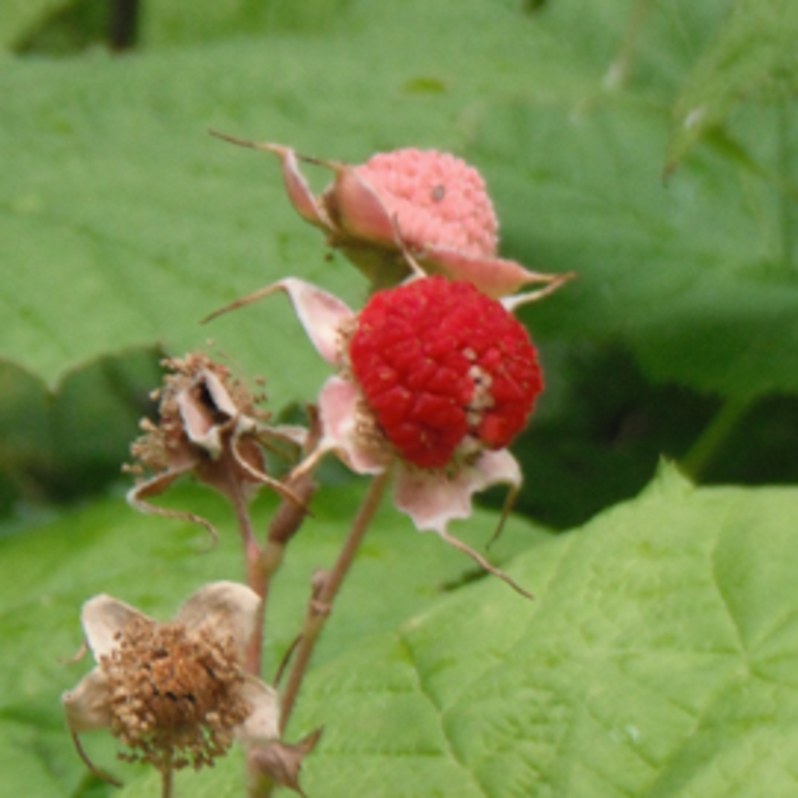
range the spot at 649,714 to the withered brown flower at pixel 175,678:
5.5 cm
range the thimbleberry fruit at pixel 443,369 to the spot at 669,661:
4.6 cm
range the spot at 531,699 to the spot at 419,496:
3.6 cm
